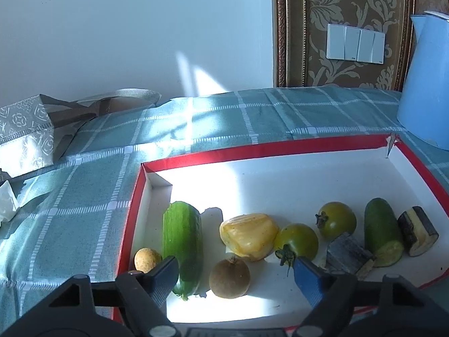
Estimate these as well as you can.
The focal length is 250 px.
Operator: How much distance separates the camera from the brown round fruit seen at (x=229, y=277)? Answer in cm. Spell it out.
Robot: Seventeen centimetres
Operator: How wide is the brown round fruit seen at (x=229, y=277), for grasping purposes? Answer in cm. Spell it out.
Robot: Three centimetres
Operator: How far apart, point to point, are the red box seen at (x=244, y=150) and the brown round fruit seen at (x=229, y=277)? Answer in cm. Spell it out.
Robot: Fifteen centimetres
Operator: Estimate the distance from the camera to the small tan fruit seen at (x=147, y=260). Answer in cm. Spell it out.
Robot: Eighteen centimetres
